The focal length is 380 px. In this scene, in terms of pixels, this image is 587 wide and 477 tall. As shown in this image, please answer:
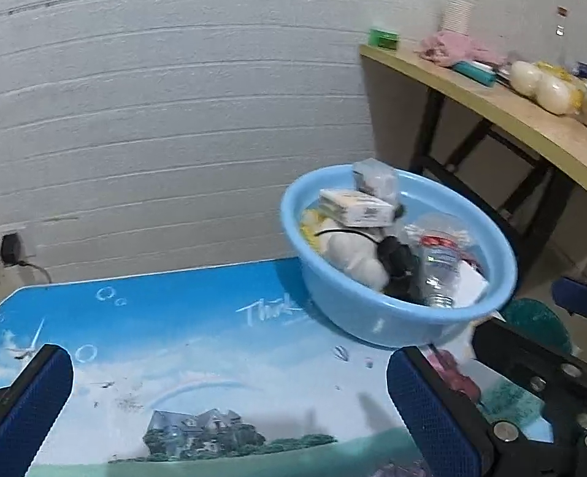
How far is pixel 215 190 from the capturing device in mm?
851

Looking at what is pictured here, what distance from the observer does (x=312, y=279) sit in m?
0.36

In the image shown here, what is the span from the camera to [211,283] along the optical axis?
0.40 metres

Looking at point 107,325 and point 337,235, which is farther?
point 107,325

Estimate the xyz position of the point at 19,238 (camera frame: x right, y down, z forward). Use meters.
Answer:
(-0.632, 0.001, 0.707)

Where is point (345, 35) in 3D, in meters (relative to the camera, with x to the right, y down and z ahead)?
(0.128, -0.437, 0.733)

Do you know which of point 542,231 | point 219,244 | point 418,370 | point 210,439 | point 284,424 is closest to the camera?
point 418,370

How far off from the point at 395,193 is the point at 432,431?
29.1 centimetres

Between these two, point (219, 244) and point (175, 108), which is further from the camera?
point (219, 244)

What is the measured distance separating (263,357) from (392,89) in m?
0.76

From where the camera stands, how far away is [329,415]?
0.29 metres

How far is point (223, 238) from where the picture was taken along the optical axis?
0.94m

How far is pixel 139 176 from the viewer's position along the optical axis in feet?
2.47

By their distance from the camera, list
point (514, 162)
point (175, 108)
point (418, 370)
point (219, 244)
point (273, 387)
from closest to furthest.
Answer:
1. point (418, 370)
2. point (273, 387)
3. point (175, 108)
4. point (219, 244)
5. point (514, 162)

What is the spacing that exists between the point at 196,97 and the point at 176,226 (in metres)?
0.32

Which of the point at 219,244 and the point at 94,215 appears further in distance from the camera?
the point at 219,244

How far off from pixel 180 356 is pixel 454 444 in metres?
0.29

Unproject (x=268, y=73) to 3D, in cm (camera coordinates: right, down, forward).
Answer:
(-4.3, -34.2, 72.7)

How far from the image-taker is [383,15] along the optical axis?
73.2 centimetres

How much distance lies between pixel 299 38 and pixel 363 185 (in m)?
0.50

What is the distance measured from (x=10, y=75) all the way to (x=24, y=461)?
729mm

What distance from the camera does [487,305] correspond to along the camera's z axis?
0.944ft

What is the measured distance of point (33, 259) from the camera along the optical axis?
0.76 metres
